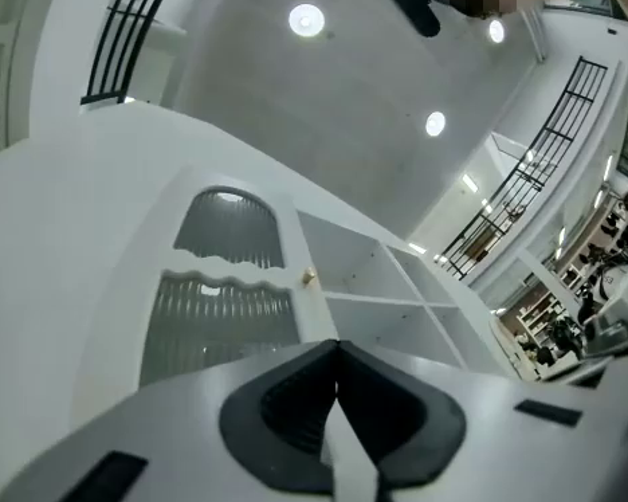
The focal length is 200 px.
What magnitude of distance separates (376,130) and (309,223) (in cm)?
485.5

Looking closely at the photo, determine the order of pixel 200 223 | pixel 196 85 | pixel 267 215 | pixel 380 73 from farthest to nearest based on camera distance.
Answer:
pixel 380 73
pixel 196 85
pixel 267 215
pixel 200 223

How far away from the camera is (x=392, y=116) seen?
4077 millimetres

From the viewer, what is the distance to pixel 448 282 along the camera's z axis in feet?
6.146

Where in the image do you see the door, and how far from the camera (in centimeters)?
(223,305), 25.1 centimeters

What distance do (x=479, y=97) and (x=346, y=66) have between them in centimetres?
371.8

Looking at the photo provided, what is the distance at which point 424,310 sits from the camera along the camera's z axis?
0.543 m

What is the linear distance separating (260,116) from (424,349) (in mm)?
4722

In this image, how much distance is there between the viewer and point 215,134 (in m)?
1.590

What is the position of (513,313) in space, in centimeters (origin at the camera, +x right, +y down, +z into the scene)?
(528.7, 175.7, 389.7)

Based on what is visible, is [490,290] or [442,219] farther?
[442,219]

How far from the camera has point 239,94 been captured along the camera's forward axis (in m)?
3.356

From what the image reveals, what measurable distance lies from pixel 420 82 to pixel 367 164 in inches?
96.21

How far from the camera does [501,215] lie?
407.8 centimetres

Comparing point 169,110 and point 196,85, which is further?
point 196,85

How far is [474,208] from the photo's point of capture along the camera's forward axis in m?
5.261

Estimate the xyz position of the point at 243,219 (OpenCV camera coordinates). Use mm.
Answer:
(-145, -64, 406)

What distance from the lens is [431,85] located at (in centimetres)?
353.4
